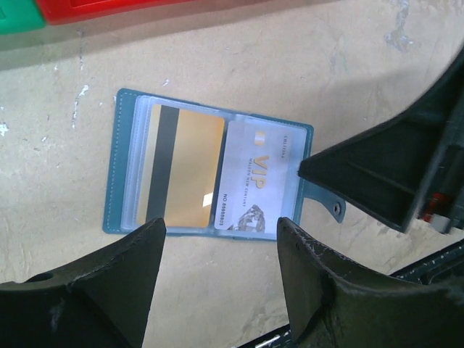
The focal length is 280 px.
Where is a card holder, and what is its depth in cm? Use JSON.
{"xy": [176, 161], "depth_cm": 20.3}
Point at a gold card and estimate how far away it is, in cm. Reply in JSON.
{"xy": [184, 141], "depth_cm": 20.3}
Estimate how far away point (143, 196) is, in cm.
19.7
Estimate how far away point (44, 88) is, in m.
0.181
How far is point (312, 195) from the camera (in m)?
0.252
